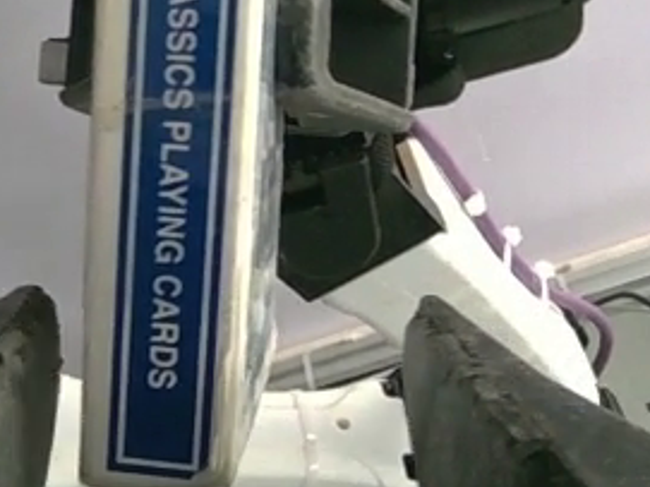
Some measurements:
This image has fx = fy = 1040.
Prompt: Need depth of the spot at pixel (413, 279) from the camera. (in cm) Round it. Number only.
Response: 38

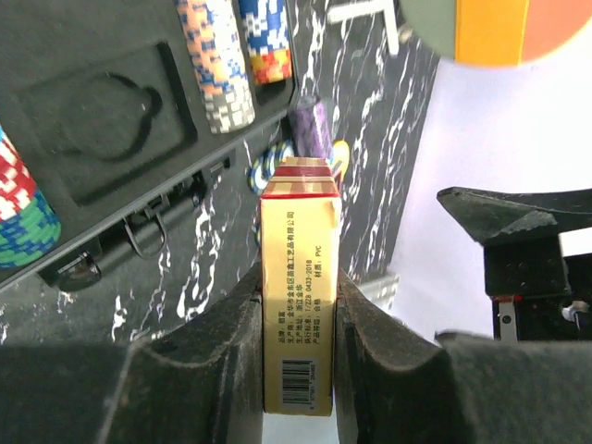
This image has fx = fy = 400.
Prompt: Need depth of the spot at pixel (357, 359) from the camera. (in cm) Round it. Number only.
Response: 7

